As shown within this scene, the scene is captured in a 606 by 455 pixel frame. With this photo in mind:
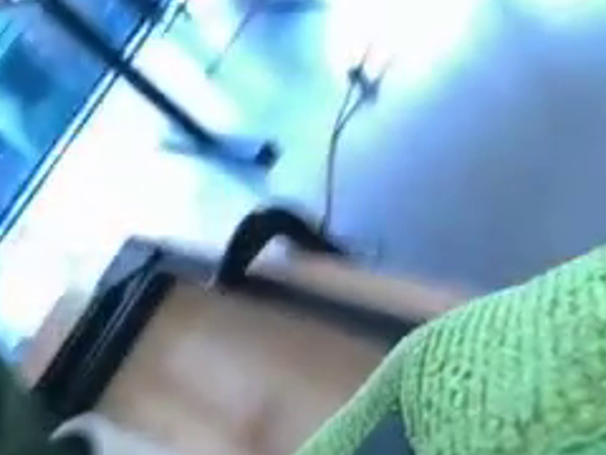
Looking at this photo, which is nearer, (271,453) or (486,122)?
(271,453)

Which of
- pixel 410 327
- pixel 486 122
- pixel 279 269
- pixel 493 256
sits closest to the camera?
pixel 410 327

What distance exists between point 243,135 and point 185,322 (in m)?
2.315

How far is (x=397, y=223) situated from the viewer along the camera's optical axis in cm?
210.0

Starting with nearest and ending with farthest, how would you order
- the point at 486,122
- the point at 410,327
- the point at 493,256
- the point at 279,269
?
the point at 410,327 → the point at 279,269 → the point at 493,256 → the point at 486,122

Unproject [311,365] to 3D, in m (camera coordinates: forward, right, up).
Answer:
(0.528, 0.007, -0.090)

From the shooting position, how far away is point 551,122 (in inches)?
76.50

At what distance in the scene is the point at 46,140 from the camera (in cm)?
357.5

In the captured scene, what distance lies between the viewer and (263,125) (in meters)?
2.891

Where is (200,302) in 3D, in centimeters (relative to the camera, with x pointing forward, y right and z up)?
(66.2, -8.0, -6.1)

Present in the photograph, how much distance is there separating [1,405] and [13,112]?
10.561ft

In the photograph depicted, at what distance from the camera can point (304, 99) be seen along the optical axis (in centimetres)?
280.8

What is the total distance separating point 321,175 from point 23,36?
5.381 ft

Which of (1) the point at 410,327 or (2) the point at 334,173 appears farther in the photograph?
(2) the point at 334,173

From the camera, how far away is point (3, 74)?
344.4cm

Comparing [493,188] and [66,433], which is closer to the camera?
[66,433]

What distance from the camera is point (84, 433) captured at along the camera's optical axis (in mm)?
509

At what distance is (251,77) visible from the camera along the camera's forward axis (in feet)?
10.426

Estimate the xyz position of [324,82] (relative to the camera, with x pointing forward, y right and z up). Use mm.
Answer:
(2791, 78, 475)

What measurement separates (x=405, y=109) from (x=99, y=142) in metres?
1.750

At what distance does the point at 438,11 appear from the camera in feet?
8.538

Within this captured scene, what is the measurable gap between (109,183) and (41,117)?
0.429 metres

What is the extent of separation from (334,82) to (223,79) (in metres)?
0.717
